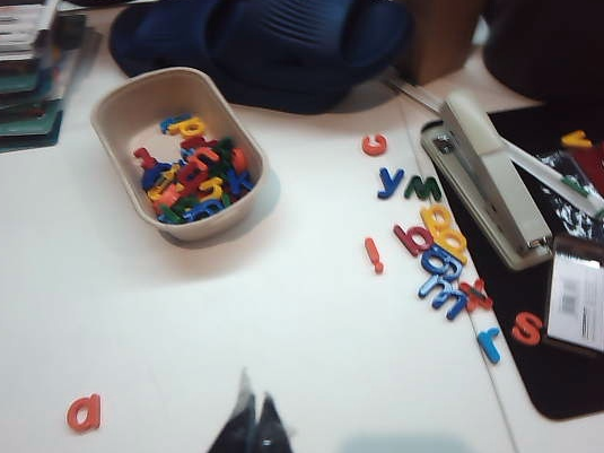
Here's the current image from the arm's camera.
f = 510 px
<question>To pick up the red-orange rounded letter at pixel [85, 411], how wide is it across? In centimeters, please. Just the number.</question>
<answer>2.4</answer>
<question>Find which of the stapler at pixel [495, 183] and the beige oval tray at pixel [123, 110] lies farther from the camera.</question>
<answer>beige oval tray</answer>
